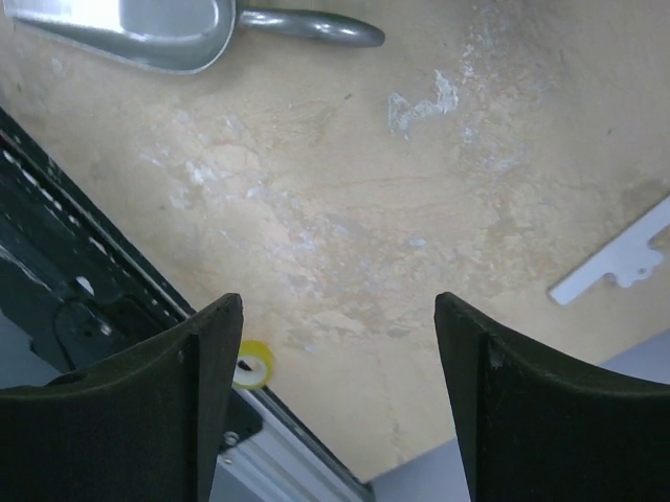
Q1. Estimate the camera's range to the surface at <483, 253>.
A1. It's roughly 38.2 cm from the lens.

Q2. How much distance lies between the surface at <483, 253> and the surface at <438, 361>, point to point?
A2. It's about 12.7 cm.

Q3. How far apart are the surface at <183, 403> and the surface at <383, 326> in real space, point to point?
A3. Looks like 32.3 cm.

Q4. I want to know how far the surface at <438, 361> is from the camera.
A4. I'd estimate 43.1 cm.

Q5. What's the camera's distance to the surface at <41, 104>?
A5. Looks like 29.9 cm.

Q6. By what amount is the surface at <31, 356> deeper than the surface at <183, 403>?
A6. 28.2 cm behind.

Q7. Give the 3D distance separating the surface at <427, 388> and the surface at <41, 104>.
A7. They're about 43.1 cm apart.

